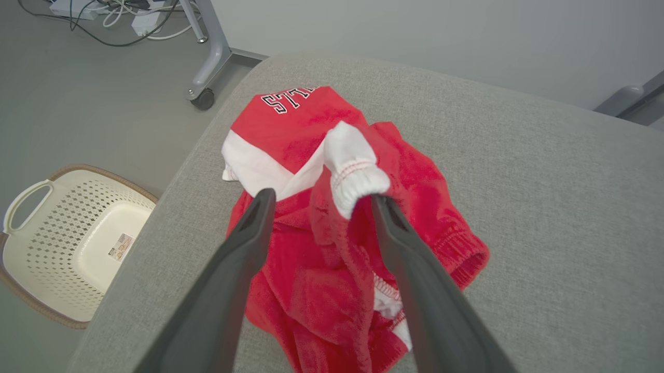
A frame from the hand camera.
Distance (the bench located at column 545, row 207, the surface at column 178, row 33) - 120.5 cm.
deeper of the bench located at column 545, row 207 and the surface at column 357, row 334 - The bench located at column 545, row 207.
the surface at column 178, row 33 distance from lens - 94.6 cm.
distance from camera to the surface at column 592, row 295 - 17.3 cm.
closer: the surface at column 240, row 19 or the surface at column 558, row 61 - The surface at column 558, row 61.
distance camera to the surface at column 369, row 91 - 28.1 cm.
